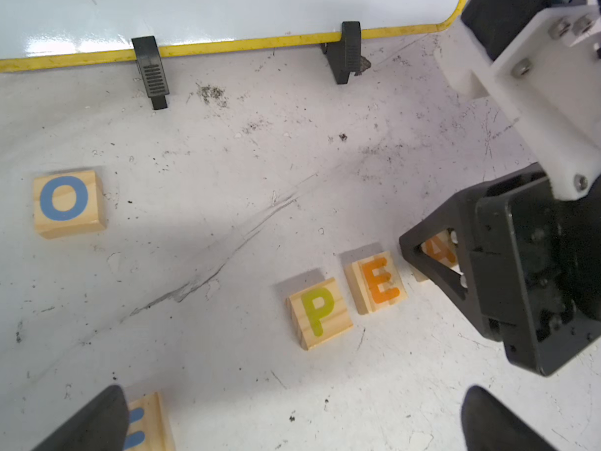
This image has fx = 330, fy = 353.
Question: In a horizontally flipped copy of this photo, which side of the block at 67,195 would the cube at 374,281 be on: right or left?
1: right 2: left
Answer: 2

Question: If you kept only the pixel columns with index above width / 2, would the block at 67,195 still be visible?
1: no 2: yes
Answer: 1

